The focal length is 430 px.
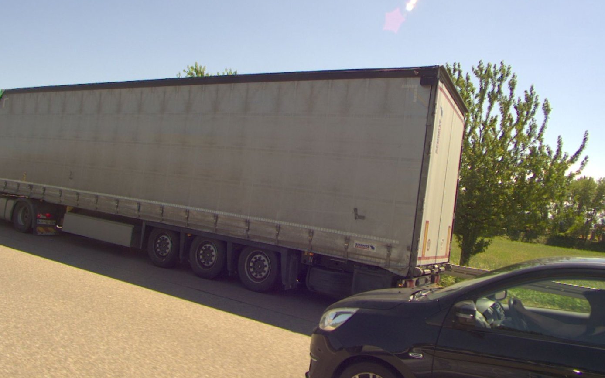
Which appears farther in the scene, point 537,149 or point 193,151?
point 537,149

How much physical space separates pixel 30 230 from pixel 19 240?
2934mm

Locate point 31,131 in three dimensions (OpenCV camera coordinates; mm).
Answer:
(-7869, -1612, 12428)

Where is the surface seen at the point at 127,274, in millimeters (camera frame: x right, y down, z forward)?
(-3366, 1576, 8113)

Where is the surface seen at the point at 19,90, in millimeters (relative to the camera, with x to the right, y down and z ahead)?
(-8492, -2830, 12938)

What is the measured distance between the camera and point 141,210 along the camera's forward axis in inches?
382

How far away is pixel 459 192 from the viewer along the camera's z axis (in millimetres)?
6385

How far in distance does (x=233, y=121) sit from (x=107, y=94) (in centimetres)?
417

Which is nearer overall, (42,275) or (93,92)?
(42,275)

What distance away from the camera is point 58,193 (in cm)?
1147

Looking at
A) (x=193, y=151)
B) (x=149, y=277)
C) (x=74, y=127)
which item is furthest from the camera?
(x=74, y=127)

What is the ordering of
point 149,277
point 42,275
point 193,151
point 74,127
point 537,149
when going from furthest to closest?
point 537,149, point 74,127, point 193,151, point 149,277, point 42,275

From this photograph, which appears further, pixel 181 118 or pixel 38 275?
pixel 181 118

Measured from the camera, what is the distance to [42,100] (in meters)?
12.2

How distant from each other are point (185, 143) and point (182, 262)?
244 centimetres

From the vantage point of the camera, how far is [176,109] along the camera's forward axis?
9.46m

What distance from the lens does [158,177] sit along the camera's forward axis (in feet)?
31.3

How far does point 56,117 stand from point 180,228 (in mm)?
5750

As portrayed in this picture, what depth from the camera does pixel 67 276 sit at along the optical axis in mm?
7156

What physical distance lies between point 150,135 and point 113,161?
4.50ft

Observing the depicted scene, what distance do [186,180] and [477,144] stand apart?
18.9ft

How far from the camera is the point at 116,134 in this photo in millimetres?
10412

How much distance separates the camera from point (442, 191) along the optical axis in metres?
6.49
